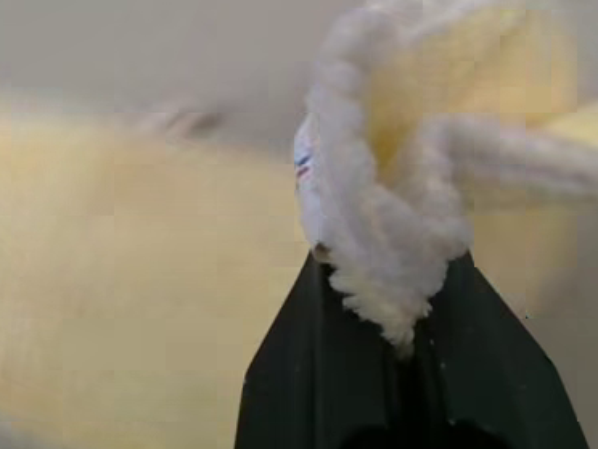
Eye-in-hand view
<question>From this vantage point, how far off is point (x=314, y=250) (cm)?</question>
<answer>7.0 cm</answer>
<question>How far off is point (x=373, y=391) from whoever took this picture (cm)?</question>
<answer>6.2 cm</answer>
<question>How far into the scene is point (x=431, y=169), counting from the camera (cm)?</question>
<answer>7.5 cm</answer>
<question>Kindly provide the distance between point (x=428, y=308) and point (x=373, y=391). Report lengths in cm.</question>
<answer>1.1 cm</answer>
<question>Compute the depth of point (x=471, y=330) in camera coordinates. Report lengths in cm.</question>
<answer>6.6 cm</answer>
